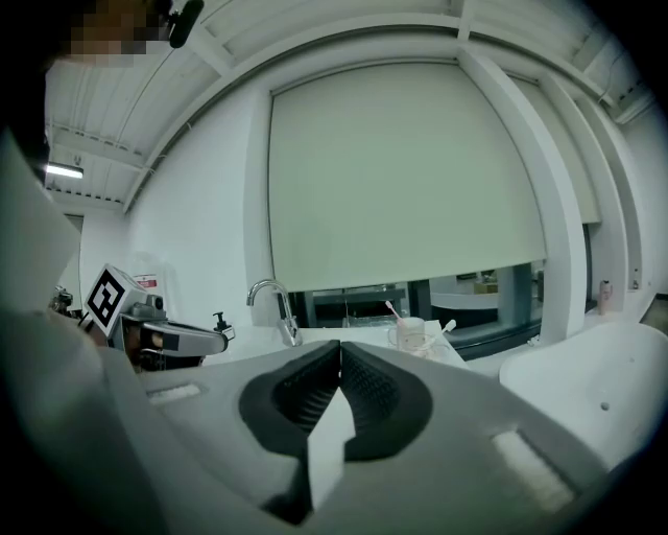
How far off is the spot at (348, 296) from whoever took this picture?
Somewhere near 1.353 meters.
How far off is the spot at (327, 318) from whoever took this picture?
Somewhere near 1.401 meters.
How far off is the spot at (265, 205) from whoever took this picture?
Somewhere near 0.874 meters.
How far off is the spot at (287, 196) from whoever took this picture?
Somewhere near 0.841 meters.
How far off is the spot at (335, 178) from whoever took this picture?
Somewhere near 0.768 meters.
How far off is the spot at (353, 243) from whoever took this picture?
Somewhere near 0.743 meters.
